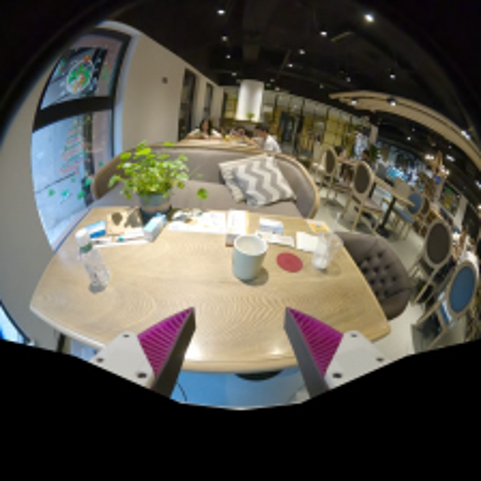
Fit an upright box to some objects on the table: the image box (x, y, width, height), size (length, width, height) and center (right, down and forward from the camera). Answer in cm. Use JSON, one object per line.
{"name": "white ceramic mug", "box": [232, 234, 36, 47], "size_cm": [8.8, 8.4, 9.6], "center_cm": [2.1, 4.8, 50.1]}

